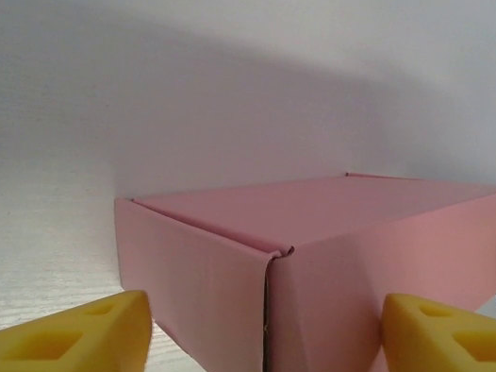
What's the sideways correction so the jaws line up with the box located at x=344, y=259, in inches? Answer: Right by 0.7 in.
